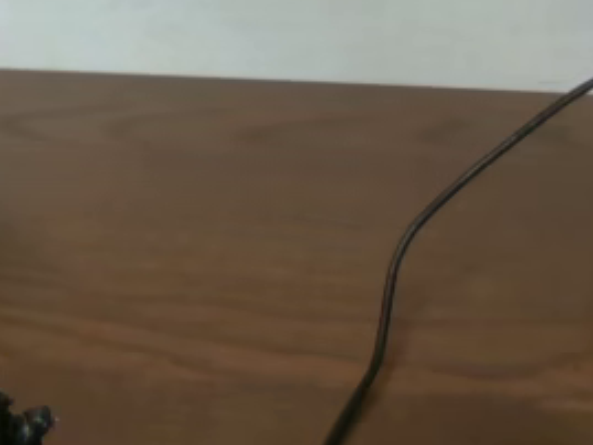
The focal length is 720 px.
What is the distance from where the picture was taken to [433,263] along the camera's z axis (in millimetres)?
405

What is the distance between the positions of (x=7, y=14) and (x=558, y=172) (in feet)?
1.607

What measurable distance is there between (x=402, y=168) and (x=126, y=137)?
211 millimetres

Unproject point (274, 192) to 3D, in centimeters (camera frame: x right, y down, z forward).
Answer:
(-1.3, -2.0, 47.5)

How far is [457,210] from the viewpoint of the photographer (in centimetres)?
44.8

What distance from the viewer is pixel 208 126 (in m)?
0.561

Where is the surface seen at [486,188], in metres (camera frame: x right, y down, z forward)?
(0.127, -0.023, 0.469)

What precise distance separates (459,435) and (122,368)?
15.9 cm

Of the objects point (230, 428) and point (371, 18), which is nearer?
point (230, 428)

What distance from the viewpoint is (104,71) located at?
660 mm

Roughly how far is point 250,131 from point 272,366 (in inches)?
9.85

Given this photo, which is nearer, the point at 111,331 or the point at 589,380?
the point at 589,380

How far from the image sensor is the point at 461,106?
577 mm

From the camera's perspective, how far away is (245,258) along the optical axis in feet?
1.371

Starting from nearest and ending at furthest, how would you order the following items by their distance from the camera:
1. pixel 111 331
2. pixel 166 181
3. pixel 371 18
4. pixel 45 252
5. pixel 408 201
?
pixel 111 331, pixel 45 252, pixel 408 201, pixel 166 181, pixel 371 18

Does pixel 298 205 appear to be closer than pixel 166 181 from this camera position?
Yes

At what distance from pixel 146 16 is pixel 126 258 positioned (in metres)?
0.285

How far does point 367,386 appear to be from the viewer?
1.079ft

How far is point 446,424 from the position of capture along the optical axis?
12.25 inches

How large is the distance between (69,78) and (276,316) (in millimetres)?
382

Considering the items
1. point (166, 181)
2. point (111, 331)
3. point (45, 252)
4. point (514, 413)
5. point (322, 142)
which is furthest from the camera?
point (322, 142)

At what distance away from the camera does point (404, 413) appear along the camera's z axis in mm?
317

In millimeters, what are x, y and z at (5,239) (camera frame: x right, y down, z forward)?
(-173, 9, 445)
